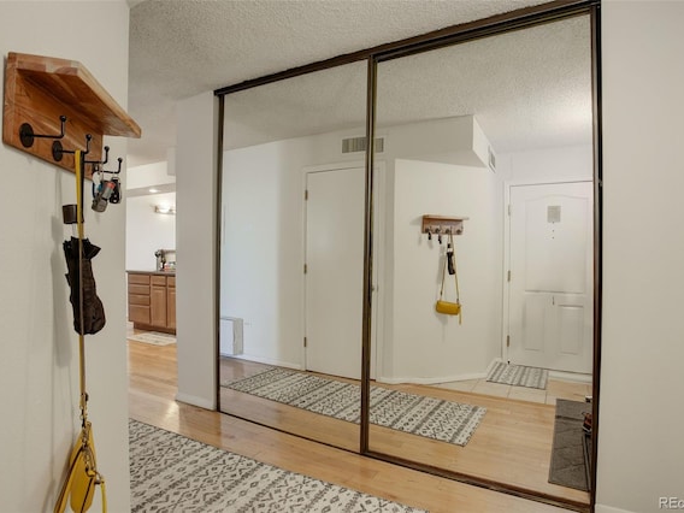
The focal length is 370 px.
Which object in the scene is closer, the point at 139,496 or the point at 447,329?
the point at 139,496

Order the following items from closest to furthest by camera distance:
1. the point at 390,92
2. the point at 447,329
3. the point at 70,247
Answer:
the point at 70,247
the point at 390,92
the point at 447,329

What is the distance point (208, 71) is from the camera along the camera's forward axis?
2.65 metres

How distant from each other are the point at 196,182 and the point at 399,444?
246 centimetres

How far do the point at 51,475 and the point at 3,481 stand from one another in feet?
0.68

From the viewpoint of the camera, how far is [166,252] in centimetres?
687

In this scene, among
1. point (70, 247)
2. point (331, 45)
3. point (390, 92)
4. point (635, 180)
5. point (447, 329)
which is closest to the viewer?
point (70, 247)

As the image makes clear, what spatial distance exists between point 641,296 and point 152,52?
3028mm

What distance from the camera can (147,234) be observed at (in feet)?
23.1

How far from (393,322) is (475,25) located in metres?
2.21

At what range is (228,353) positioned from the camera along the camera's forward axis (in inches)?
140

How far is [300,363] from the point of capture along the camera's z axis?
3525 millimetres

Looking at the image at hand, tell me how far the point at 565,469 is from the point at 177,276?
2.99 metres

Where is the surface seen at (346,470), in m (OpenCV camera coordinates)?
(0.03, 1.22, 2.11)

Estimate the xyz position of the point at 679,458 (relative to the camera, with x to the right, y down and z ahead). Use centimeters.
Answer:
(141, 84, 150)

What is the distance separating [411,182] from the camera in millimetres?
3279

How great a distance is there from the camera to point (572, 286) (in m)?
2.50

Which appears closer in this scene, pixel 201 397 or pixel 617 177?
pixel 617 177

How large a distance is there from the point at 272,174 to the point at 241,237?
698mm

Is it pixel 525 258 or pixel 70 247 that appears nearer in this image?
pixel 70 247

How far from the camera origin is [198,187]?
300 centimetres

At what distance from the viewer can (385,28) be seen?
207cm

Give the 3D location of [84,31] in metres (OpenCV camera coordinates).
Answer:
(-0.83, -0.72, 1.21)
